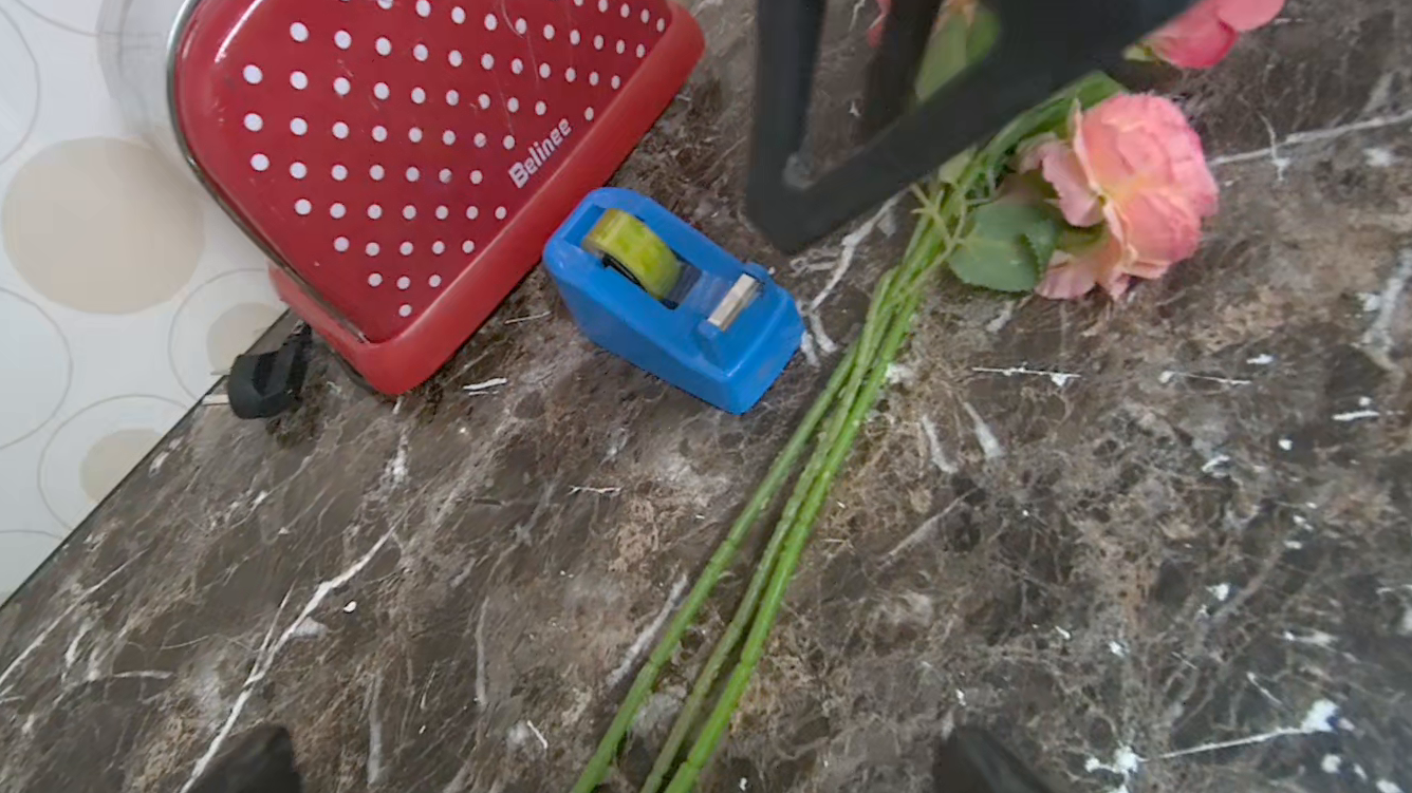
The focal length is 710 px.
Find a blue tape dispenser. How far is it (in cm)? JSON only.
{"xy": [687, 309], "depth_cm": 30.7}
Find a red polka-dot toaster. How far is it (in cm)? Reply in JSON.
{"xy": [398, 40], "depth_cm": 30.4}
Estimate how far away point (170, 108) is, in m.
0.277
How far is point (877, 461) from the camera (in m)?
0.273
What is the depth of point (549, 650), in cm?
28.6
